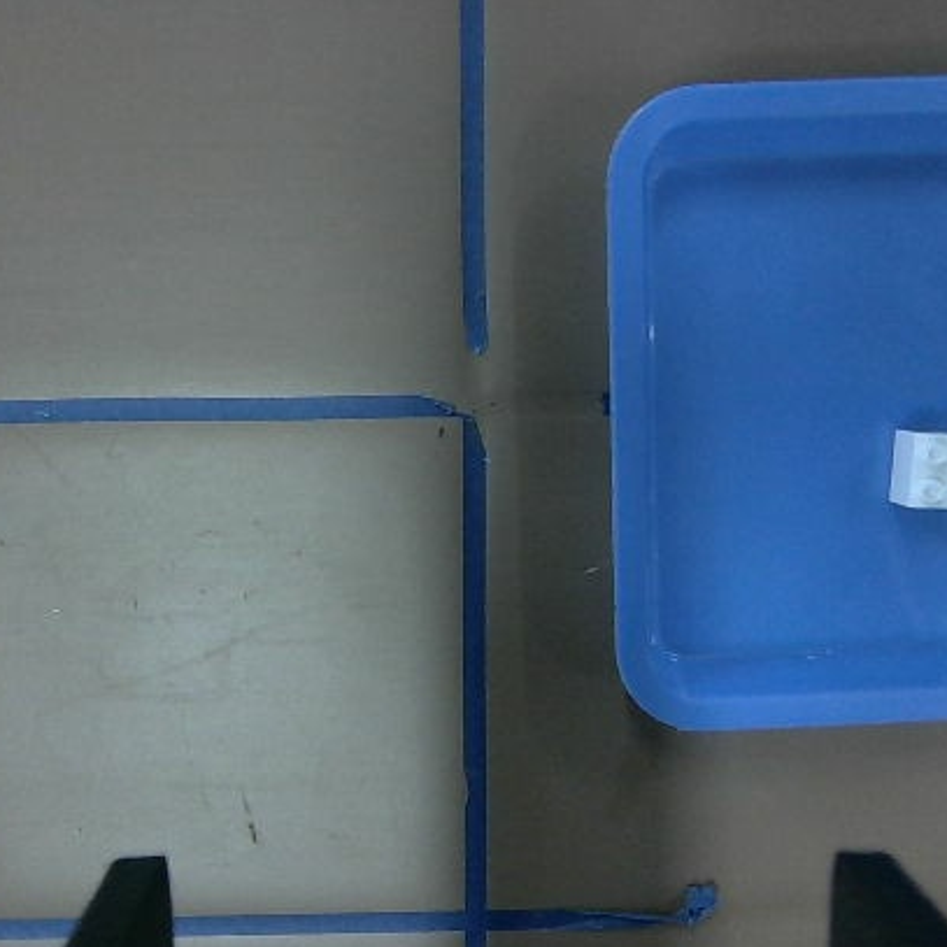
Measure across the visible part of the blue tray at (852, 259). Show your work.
Real span ≈ 26.3 cm
Edges: (883, 79), (895, 719)
Span in the image = √((895 - 883)² + (719 - 79)²) = 640 px
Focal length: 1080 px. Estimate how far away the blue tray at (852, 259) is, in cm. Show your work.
Distance from the camera = focal length · real span / span in the image = 1080 · 26.3 / 640 = 44.4 cm
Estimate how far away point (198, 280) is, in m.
0.462
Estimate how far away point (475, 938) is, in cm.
50.2
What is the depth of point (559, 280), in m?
0.464
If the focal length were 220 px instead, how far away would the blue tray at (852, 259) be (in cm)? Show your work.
Distance from the camera = focal length · real span / span in the image = 220 · 26.3 / 640 = 9.0 cm
